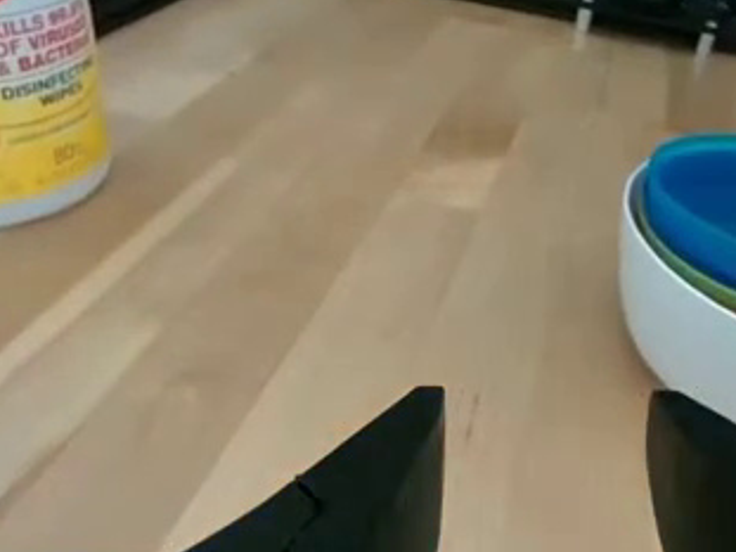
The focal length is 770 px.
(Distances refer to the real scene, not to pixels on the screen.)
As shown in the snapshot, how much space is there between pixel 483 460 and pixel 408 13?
19.30 inches

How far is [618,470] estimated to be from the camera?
0.257 metres

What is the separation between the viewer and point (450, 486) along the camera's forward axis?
0.249 m

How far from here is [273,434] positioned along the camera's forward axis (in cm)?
26.5

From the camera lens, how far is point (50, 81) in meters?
0.331

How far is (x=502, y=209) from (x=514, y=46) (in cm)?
26.2

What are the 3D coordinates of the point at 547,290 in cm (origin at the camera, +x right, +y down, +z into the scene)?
(8.2, 0.6, 34.2)

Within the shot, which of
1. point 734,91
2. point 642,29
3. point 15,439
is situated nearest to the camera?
point 15,439

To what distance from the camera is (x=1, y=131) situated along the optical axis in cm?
32.7

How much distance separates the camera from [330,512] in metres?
0.069

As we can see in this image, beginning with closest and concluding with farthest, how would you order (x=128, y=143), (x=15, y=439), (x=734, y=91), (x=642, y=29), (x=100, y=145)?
(x=15, y=439) → (x=100, y=145) → (x=128, y=143) → (x=734, y=91) → (x=642, y=29)

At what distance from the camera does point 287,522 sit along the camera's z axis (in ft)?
0.220

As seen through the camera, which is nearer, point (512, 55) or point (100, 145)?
point (100, 145)

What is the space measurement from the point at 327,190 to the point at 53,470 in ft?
0.651

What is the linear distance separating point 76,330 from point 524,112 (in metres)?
0.316

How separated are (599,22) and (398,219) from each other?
0.399m

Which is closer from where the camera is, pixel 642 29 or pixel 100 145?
pixel 100 145

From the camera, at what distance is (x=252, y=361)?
294 mm

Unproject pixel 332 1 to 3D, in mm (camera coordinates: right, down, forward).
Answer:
(-28, -232, 661)

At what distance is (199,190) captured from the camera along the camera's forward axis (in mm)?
392

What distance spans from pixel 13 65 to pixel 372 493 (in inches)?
11.72

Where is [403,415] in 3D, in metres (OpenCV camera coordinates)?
(0.005, 0.017, 0.094)

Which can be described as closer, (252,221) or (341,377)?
(341,377)
